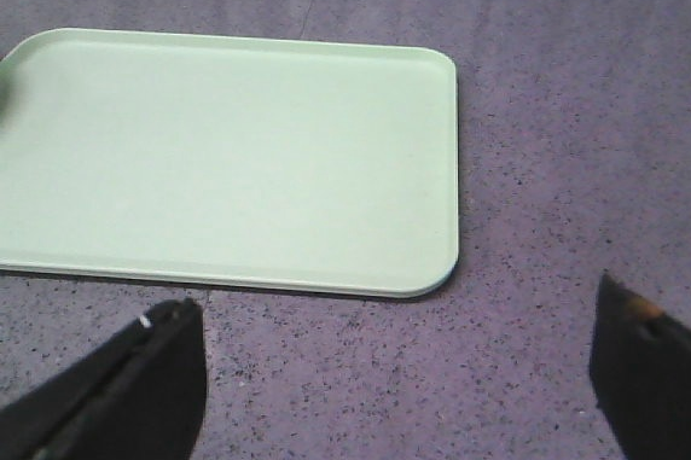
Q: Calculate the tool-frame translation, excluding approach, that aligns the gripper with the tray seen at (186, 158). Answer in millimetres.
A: 143 mm to the left / 65 mm down.
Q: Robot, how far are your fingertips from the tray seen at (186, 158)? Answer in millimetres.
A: 336 mm.
